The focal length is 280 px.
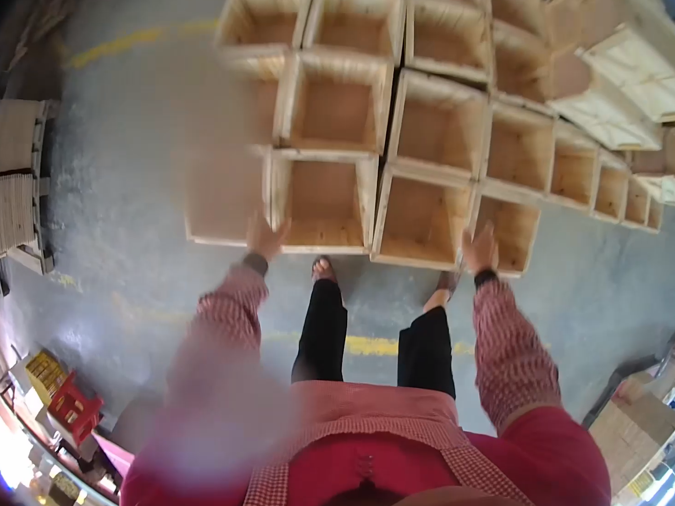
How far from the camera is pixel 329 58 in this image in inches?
22.26

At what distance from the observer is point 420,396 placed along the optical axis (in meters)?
0.558

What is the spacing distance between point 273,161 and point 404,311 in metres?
0.841

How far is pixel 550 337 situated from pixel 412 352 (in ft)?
3.884

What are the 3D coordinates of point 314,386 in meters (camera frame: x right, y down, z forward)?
(-0.061, 0.308, 0.603)

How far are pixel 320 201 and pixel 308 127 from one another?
235mm

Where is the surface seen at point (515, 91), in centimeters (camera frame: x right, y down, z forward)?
(63.5, -60.0, 75.6)

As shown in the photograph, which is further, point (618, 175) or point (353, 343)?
point (353, 343)

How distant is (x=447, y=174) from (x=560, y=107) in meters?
0.453

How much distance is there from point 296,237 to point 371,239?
0.628 feet

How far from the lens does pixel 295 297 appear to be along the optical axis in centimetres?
109.0

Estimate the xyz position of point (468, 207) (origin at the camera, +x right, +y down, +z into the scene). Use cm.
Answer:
(33.2, -11.7, 65.9)

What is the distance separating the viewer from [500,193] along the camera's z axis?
0.637m

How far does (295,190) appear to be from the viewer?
2.714 feet

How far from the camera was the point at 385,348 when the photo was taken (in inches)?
47.31

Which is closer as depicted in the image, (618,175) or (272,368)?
(618,175)

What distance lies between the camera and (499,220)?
2.825ft

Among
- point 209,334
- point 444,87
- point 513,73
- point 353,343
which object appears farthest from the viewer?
point 353,343

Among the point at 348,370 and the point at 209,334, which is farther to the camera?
the point at 348,370

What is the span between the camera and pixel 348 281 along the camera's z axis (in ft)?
3.604

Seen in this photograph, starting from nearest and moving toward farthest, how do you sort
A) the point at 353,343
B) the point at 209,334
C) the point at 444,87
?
the point at 209,334 → the point at 444,87 → the point at 353,343

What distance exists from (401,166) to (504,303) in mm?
395

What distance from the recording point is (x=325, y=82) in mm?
692
